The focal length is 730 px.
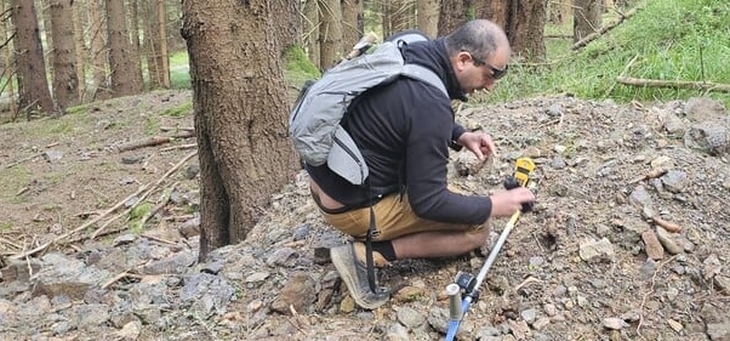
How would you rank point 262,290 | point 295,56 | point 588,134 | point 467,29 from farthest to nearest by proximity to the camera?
point 295,56
point 588,134
point 262,290
point 467,29

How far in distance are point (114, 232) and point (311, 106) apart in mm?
3674

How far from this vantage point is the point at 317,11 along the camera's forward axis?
1059cm

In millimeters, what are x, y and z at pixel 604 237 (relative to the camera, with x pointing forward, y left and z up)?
(3779, -1293, -362)

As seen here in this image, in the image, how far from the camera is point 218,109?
16.1 ft

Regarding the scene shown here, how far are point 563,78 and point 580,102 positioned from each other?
1.68 m

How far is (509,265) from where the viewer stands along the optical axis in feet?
12.3

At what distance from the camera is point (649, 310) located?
11.2 feet

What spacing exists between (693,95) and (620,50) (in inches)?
102

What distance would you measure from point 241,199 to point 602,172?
7.81ft

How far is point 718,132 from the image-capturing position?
178 inches

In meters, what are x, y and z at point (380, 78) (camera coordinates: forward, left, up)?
(3.29, -0.08, 0.41)

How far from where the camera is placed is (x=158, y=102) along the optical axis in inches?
374

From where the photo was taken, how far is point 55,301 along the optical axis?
471 centimetres

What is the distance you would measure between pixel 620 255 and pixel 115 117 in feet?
22.9

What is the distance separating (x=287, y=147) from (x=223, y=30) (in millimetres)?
914

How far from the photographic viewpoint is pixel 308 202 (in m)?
4.96

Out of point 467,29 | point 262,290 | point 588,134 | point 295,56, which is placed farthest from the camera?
point 295,56

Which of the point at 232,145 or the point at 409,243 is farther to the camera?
the point at 232,145

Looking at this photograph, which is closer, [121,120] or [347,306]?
[347,306]

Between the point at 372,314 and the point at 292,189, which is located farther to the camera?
the point at 292,189

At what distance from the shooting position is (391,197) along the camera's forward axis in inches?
145

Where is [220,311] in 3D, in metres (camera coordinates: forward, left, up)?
(3.93, 0.72, -0.72)
